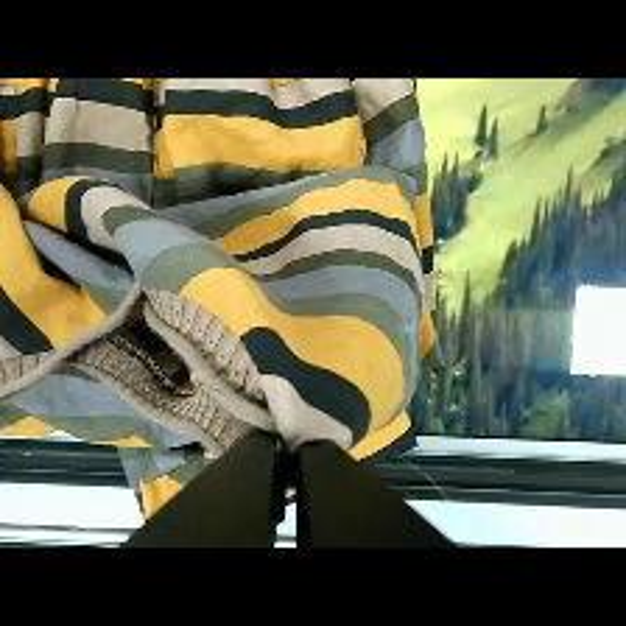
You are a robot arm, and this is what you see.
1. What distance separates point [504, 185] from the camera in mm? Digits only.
395
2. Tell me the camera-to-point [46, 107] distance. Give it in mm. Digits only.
374
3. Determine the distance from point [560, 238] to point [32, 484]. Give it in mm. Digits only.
374
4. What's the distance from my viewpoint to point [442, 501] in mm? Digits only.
422
